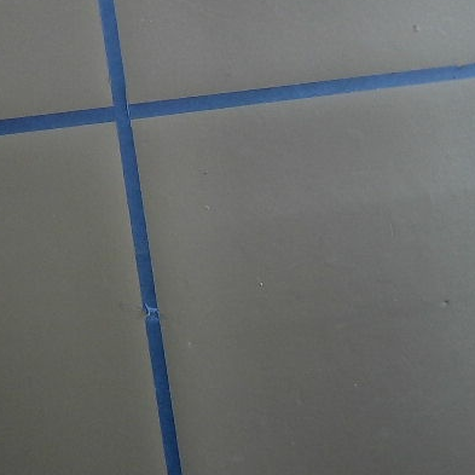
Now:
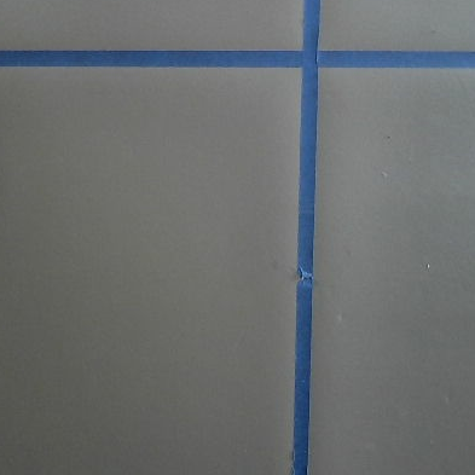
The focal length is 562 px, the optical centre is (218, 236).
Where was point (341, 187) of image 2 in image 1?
[170, 225]
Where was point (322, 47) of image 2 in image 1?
[130, 101]
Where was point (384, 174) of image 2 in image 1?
[207, 207]
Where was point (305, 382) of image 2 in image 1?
[167, 410]
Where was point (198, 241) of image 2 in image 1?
[44, 295]
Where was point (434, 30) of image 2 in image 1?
[229, 73]
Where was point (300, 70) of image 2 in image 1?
[114, 124]
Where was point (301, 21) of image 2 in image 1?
[108, 79]
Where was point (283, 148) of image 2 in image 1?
[110, 197]
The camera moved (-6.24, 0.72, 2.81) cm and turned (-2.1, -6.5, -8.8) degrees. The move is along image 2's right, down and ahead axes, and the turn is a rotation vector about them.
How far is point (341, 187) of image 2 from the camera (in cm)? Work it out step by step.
Same point in image 1: (170, 225)
Lens distortion: small
Without the rotation = (170, 225) rotated by (2.1, 6.5, 8.8) degrees = (237, 202)
Shift in x = 237 - 341 = -104 px
Pixels from centre = 237 - 218 = 19 px
Depth = (focal length × move right - pixels from centre × move ahead) / shift = (562 × (-6.24) - 19 × 2.81) / (-104) = (-3506.88 - 53.39) / (-104) = -3560.27 / (-104) = 34.2 cm
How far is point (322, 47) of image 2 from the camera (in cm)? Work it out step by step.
Same point in image 1: (130, 101)
Lens distortion: small
Without the rotation = (130, 101) rotated by (2.1, 6.5, 8.8) degrees = (217, 73)
Shift in x = 217 - 322 = -105 px
Pixels from centre = 217 - 218 = -1 px
Depth = (focal length × move right - pixels from centre × move ahead) / shift = (562 × (-6.24) - (-1) × 2.81) / (-105) = (-3506.88 - (-2.81)) / (-105) = -3504.07 / (-105) = 33.4 cm
